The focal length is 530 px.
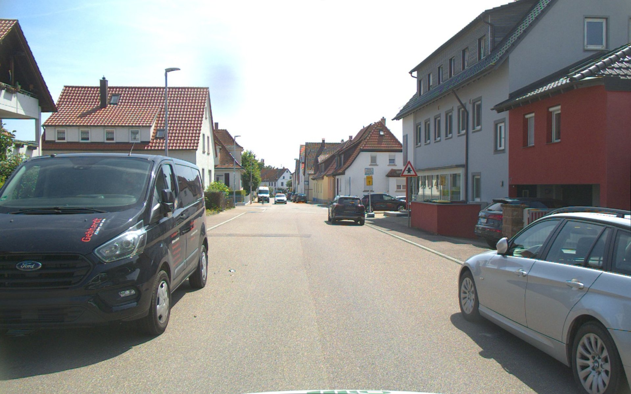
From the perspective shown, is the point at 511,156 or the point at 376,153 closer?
the point at 511,156

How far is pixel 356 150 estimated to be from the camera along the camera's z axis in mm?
63326

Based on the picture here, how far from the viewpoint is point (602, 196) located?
49.9ft

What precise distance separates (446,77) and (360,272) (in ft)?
67.8

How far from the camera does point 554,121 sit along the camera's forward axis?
59.9 feet

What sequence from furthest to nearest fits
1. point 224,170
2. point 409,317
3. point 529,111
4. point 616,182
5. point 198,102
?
1. point 224,170
2. point 198,102
3. point 529,111
4. point 616,182
5. point 409,317

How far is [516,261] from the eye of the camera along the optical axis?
551cm

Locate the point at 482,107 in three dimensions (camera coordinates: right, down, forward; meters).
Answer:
(7.27, -3.70, 23.80)

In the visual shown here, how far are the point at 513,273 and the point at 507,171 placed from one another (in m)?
16.9

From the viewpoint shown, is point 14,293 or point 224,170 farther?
point 224,170

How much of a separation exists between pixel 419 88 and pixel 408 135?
3102 mm

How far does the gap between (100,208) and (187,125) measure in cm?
3664

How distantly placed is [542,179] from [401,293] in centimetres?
1216

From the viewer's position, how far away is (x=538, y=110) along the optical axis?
18918 mm

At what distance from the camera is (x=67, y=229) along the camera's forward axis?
4.95 m

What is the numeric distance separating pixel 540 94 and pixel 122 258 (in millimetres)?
15637

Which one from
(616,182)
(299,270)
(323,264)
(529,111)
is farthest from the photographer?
(529,111)

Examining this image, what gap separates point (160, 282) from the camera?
574 cm

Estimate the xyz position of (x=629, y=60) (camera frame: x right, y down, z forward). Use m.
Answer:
(9.68, -4.00, 16.63)

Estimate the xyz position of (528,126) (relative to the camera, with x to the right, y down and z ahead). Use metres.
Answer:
(7.84, -2.41, 20.01)

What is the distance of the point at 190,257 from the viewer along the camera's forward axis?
7486 millimetres

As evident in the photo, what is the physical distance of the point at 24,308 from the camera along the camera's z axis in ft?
15.6

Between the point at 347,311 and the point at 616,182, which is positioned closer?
the point at 347,311
